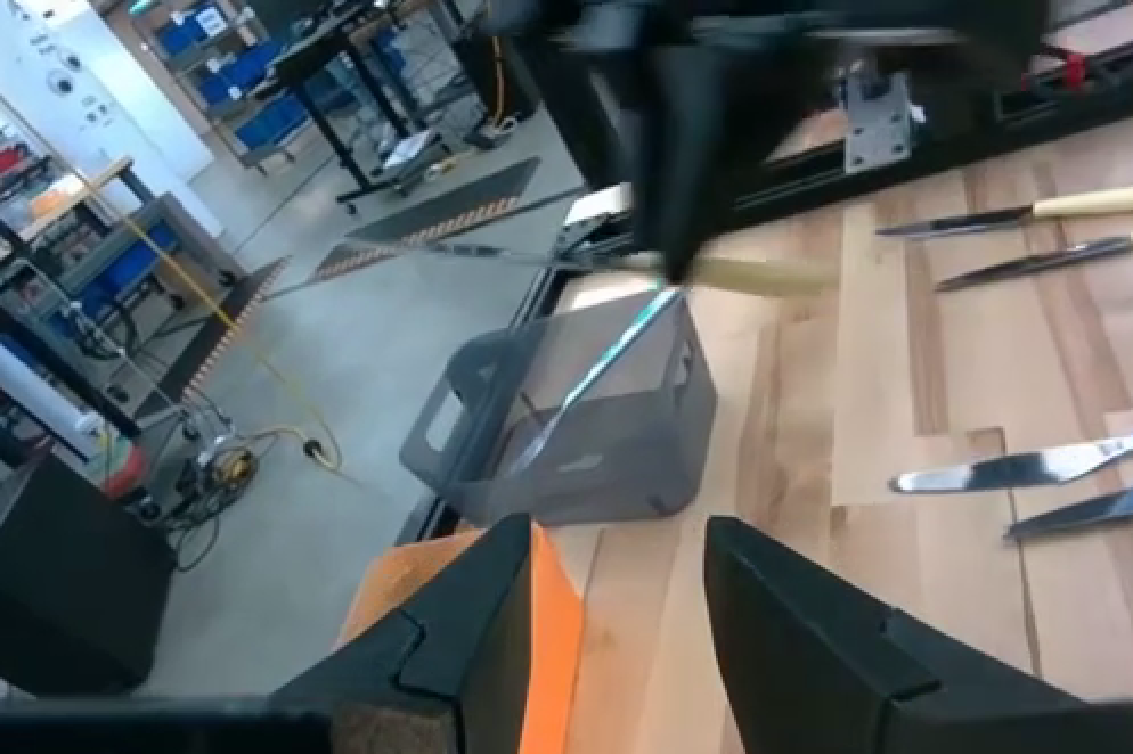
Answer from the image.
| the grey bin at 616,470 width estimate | 21.4 centimeters. |
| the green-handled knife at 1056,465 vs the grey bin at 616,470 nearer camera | The green-handled knife. |
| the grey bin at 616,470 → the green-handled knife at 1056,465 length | 22.7 centimeters. |
